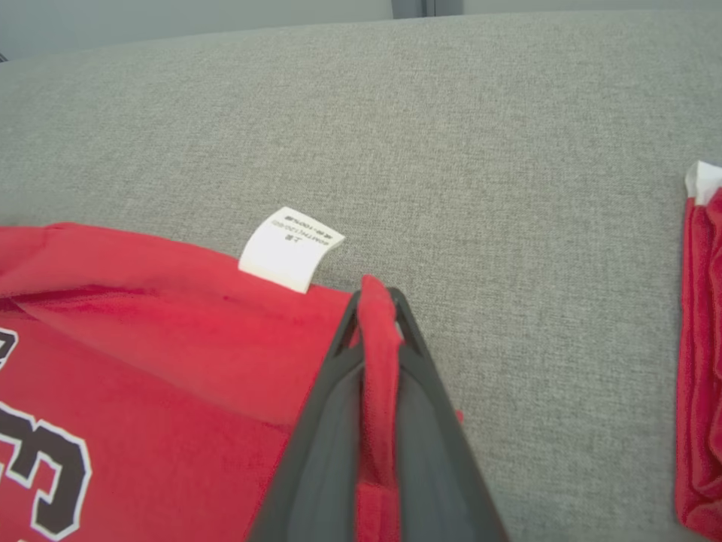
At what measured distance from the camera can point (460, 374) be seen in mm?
147

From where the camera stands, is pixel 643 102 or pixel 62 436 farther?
pixel 643 102

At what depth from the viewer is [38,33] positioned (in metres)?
0.786

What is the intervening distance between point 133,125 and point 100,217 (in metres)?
0.084

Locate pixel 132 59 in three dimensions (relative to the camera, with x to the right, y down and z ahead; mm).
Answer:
(-204, -189, 324)

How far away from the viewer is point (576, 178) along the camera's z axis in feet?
0.581

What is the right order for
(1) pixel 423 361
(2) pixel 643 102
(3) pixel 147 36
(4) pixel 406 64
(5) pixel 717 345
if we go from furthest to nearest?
(3) pixel 147 36
(4) pixel 406 64
(2) pixel 643 102
(5) pixel 717 345
(1) pixel 423 361

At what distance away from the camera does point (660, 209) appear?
6.42 inches

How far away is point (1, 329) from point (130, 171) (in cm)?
11.5

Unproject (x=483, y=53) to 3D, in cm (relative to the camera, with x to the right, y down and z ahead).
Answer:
(7.9, -14.1, 23.7)

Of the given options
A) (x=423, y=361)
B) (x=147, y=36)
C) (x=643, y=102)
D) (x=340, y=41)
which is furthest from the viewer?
(x=147, y=36)

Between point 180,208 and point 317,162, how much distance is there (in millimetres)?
83

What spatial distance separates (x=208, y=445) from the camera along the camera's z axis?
14.6cm

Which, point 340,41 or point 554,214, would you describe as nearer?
point 554,214

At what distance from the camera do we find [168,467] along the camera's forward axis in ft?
0.478

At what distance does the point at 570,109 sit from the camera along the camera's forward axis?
199 mm

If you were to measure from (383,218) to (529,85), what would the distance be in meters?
0.123

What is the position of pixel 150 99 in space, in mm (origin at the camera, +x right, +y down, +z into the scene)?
(-159, -130, 277)

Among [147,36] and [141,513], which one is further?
[147,36]

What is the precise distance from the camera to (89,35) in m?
0.765

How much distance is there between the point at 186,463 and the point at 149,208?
0.147m

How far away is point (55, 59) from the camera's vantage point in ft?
1.185

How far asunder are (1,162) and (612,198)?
0.416 meters
